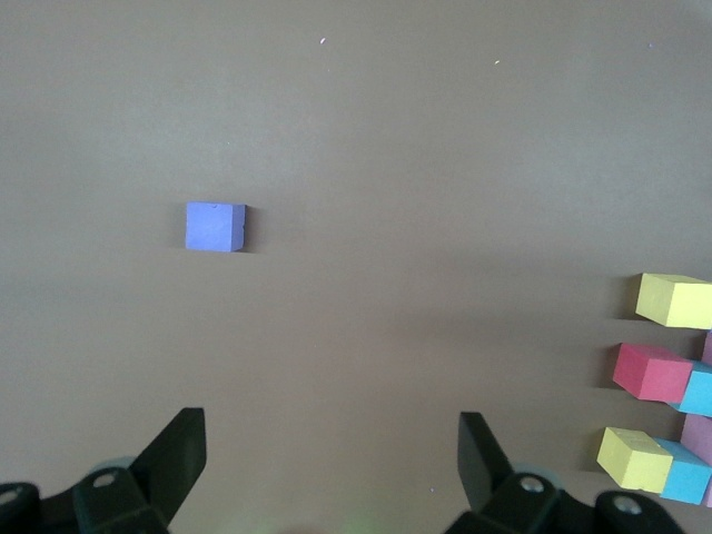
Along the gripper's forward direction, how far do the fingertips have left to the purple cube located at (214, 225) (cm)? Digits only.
38.2
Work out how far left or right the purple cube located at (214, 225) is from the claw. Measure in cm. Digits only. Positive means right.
-17.2
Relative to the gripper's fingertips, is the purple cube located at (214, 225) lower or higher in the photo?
higher
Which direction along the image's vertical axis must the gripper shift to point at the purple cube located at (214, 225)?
up
